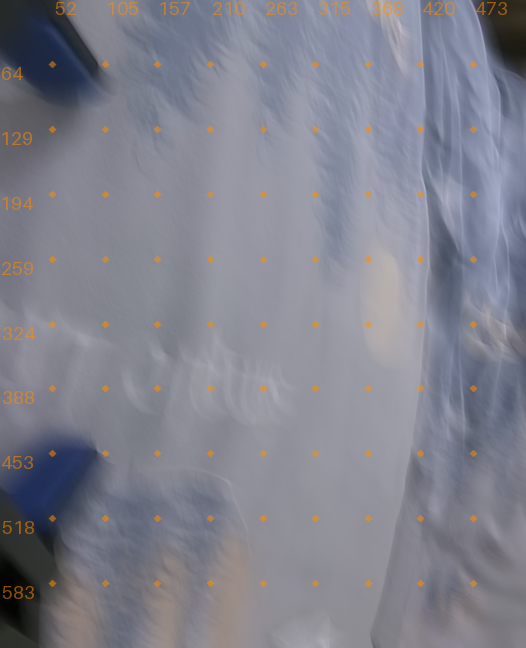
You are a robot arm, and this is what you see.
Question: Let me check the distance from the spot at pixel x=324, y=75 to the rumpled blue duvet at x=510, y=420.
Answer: 58.1cm.

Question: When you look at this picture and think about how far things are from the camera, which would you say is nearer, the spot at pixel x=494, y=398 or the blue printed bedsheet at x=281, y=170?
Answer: The blue printed bedsheet at x=281, y=170.

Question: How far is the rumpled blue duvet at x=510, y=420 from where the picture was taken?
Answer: 69.1cm.

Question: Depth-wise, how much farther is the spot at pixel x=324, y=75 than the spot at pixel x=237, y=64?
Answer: 8.4cm.

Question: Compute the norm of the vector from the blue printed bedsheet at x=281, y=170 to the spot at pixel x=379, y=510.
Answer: 28.4cm.

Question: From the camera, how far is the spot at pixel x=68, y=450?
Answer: 13.3cm.

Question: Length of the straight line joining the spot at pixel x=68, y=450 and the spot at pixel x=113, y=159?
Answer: 8.7cm.

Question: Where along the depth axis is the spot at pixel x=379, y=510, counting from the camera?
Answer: 40.2cm.

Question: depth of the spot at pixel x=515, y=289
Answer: 75.2cm.

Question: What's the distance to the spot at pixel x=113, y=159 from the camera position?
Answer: 15.4cm.

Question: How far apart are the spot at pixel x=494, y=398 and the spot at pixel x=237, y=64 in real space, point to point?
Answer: 59.0cm.

